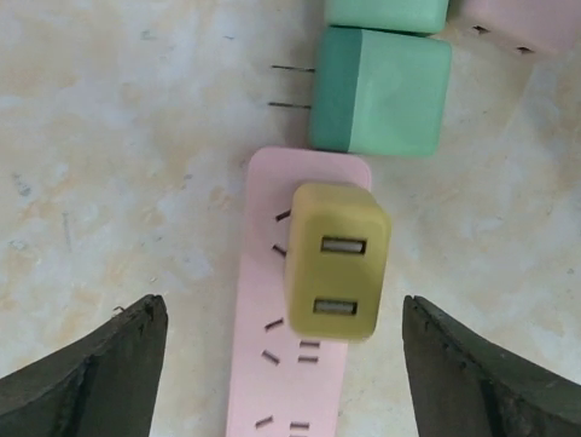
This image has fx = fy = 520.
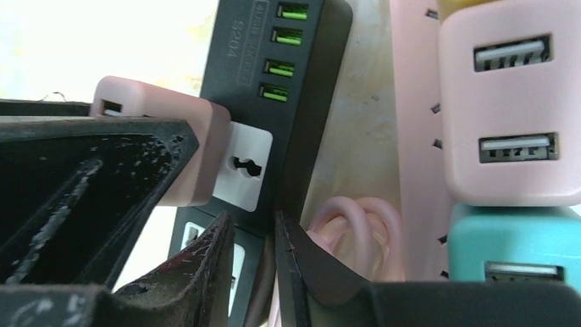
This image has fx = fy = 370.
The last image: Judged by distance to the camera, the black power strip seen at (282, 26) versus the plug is farther.
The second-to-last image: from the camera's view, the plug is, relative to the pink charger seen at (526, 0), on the left.
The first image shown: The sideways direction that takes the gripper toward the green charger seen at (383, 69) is right.
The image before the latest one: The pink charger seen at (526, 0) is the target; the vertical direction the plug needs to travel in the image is up.
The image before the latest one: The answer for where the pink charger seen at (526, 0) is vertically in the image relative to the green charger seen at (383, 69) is up.
